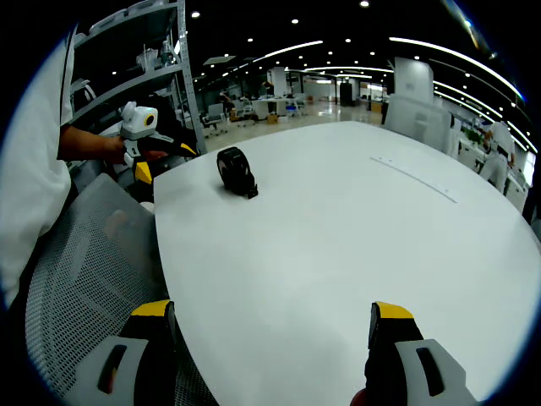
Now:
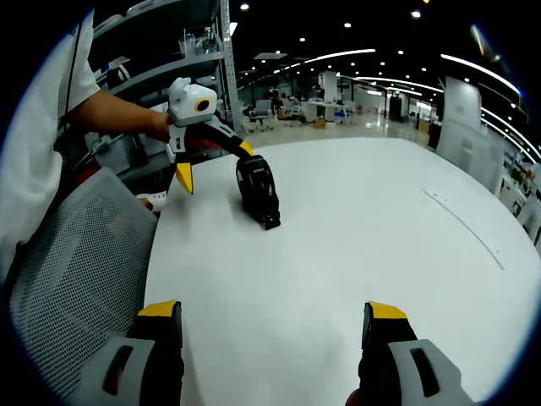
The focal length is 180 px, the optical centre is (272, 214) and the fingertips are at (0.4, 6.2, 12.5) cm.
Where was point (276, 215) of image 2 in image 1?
[254, 187]
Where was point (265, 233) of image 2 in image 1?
[249, 202]
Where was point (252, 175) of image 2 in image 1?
[233, 160]
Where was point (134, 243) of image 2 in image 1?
[139, 235]
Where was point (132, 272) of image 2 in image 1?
[140, 265]
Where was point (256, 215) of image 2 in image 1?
[238, 191]
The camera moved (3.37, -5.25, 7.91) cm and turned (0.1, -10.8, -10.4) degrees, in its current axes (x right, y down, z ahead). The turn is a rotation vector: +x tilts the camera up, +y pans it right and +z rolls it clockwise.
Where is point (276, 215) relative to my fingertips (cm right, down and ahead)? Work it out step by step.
In image 1: (254, 187)
Lens distortion: small
Corrected for the turn = (254, 187) rotated by (-0.1, 10.8, 10.4) degrees = (293, 188)
Parallax in y = 188 − 215 = -27 px
Pixels from centre = 188 − 214 = -26 px
Depth = (focal length × move down − pixels from centre × move ahead) / parallax = (180 × (-5.25) − (-26) × 7.91) / (-27) = (-945 − (-205.66)) / (-27) = -739.34 / (-27) = 27.4 cm
Right of the camera ≈ 0.6 cm
Down from the camera ≈ 0.0 cm
Offset = (right, down, depth) − fingertips = (0.6, 0.0, 27.4) − (0.4, 6.2, 12.5) = (0.2, -6.2, 14.9) cm
Between the fingers? no
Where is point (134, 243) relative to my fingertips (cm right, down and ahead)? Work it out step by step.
In image 1: (139, 235)
Lens distortion: too large to triangulate
Estimated depth ≈ 23.6 cm
Right of the camera ≈ -23.4 cm
Down from the camera ≈ 4.8 cm
Offset = (right, down, depth) − fingertips = (-23.4, 4.8, 23.6) − (0.4, 6.2, 12.5) = (-23.8, -1.4, 11.1) cm
Between the fingers? no
